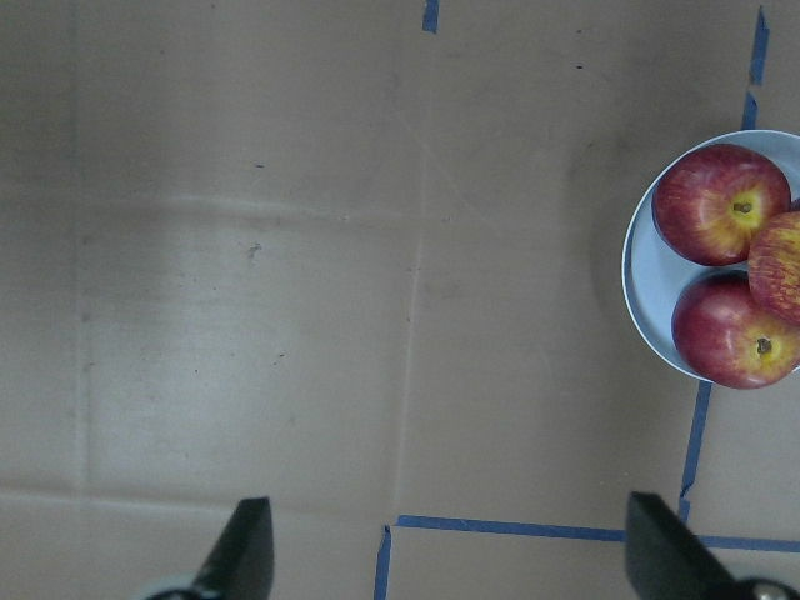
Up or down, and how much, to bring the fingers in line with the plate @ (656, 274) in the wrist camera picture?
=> Up 1.8 inches.
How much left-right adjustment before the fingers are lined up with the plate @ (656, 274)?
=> Right 6.9 inches.
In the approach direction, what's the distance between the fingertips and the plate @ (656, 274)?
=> 11.0 inches.
